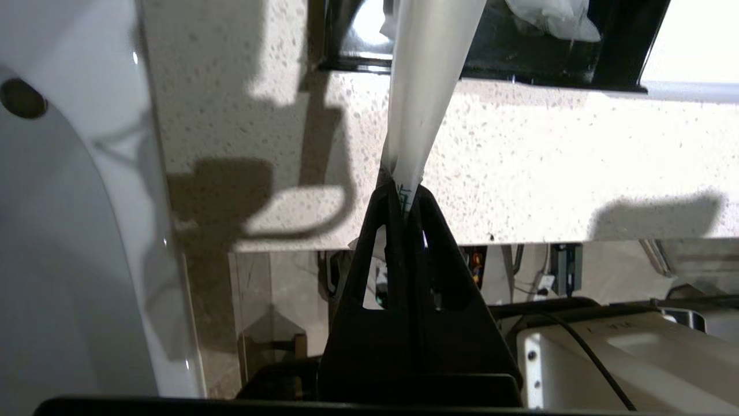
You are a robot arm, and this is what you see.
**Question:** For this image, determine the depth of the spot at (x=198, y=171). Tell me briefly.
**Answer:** From where the picture was taken, the spot at (x=198, y=171) is about 0.263 metres away.

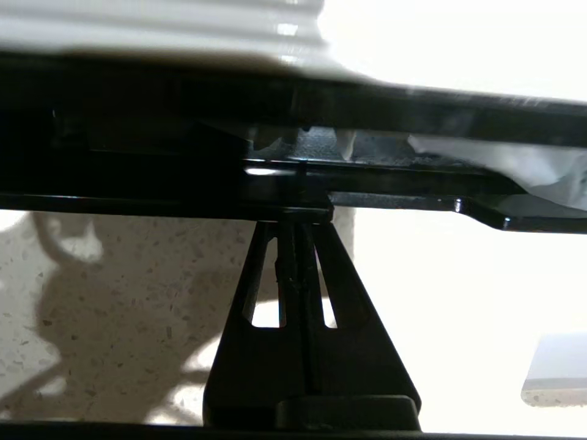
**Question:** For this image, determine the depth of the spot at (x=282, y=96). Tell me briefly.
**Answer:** From where the picture was taken, the spot at (x=282, y=96) is about 0.073 metres away.

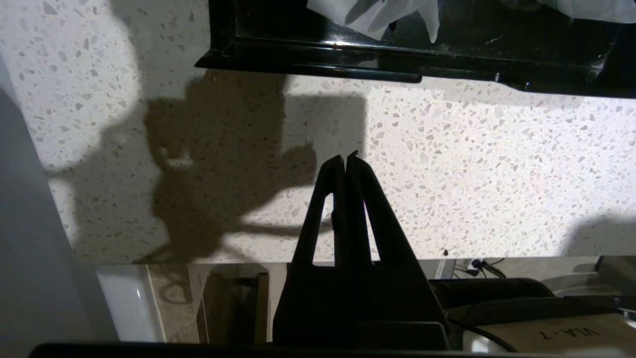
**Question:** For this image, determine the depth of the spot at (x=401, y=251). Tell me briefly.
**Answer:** From where the picture was taken, the spot at (x=401, y=251) is about 0.091 metres away.

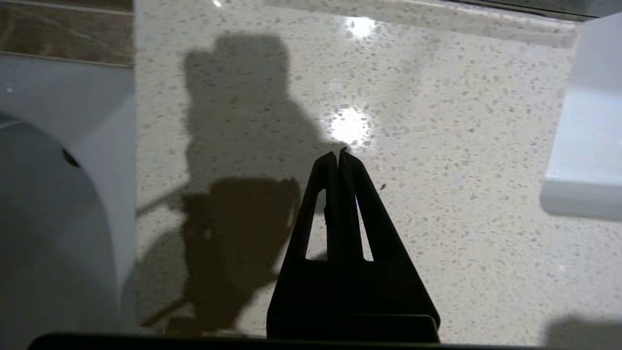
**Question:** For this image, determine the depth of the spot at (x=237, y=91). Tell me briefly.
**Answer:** From where the picture was taken, the spot at (x=237, y=91) is about 0.228 metres away.

